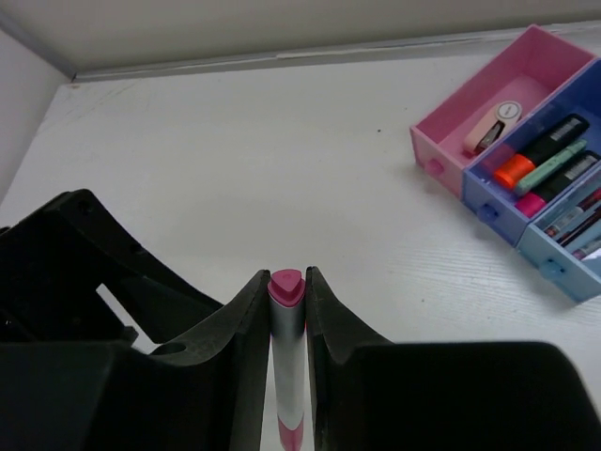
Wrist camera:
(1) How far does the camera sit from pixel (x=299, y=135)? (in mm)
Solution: About 524 mm.
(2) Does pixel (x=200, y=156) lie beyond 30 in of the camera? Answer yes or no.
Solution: no
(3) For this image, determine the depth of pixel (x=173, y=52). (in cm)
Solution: It's roughly 68.2 cm from the lens.
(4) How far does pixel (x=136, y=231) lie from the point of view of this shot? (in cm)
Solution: I'd say 57.0 cm.
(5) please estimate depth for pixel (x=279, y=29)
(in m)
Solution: I'd say 0.570 m.
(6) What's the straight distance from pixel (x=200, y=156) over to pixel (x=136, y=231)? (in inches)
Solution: Around 6.0 in, point to point.
